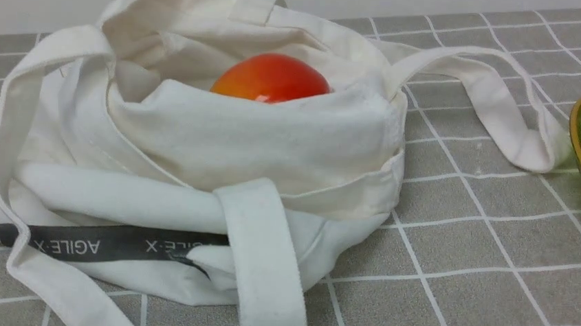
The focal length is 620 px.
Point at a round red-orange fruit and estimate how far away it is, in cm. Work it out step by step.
Position in the image: (271, 78)
Opposite edges: (212, 86), (317, 71)
Span in pixels = sqrt((317 - 212)^2 + (86 - 71)^2) = 106 px
Actual span ≈ 5.8 cm
Depth = focal length * actual span / span in pixels = 620 * 5.8 / 106 = 33.9 cm
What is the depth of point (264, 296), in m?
0.243
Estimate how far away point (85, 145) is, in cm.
31.7
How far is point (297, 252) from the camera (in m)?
0.277
